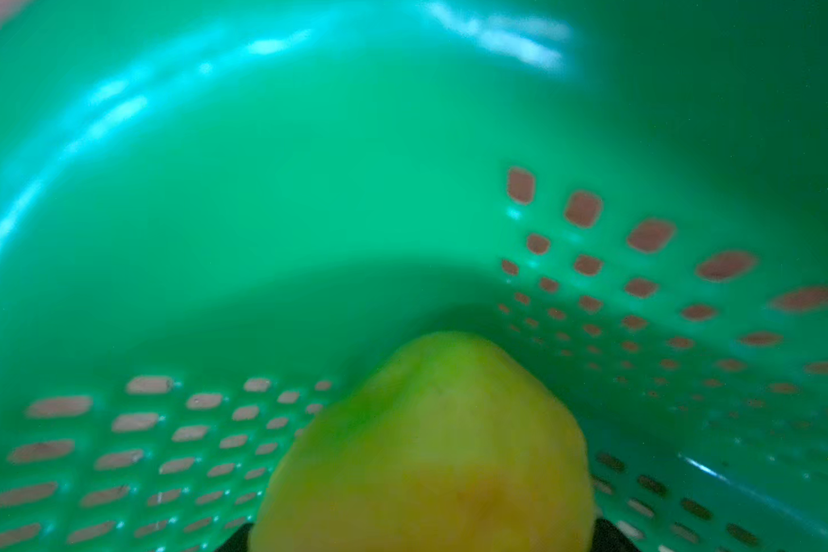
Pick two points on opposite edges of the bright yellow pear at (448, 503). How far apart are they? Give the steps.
True span ≈ 7.0 cm
Edges: (262, 503), (592, 503)
Span in pixels = 592 − 262 = 330 px
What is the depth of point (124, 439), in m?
0.073
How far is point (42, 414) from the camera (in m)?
0.060
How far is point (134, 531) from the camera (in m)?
0.084
